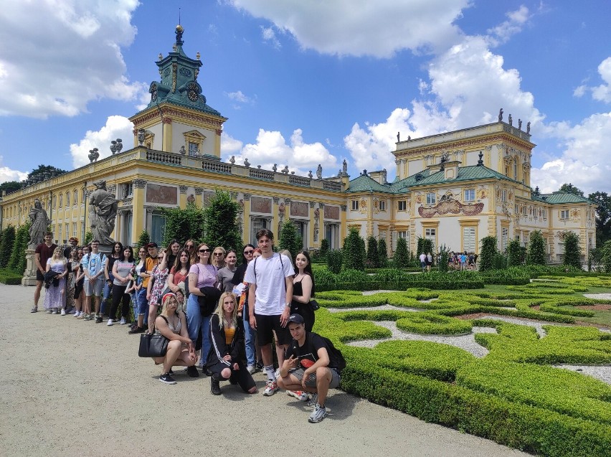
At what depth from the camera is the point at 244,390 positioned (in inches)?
230

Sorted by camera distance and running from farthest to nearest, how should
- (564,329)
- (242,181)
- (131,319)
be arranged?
1. (242,181)
2. (131,319)
3. (564,329)

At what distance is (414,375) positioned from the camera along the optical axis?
5.42m

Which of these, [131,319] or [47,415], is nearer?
[47,415]

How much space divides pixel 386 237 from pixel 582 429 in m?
39.2

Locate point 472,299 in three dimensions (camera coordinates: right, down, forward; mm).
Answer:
(4981, 2121, 12977)

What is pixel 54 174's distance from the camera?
6750 centimetres

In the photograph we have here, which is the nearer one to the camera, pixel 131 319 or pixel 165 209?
pixel 131 319

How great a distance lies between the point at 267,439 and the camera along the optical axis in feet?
14.5

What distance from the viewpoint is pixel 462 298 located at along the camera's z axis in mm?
13391

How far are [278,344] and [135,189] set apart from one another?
24.9 meters

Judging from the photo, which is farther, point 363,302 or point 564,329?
point 363,302

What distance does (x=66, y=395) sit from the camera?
5.51 meters

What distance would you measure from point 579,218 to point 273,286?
49.2 meters

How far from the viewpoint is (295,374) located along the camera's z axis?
5242mm

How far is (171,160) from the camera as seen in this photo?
98.9 ft

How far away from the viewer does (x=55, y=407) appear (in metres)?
5.12

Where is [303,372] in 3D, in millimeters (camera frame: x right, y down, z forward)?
(-22, 1733, 5223)

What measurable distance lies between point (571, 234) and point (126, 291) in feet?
103

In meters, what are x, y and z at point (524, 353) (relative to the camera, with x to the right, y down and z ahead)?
(3.42, 1.95, 6.78)

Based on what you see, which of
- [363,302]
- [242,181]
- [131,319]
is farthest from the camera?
[242,181]

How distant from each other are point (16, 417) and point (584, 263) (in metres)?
45.9

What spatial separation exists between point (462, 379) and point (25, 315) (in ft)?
37.0
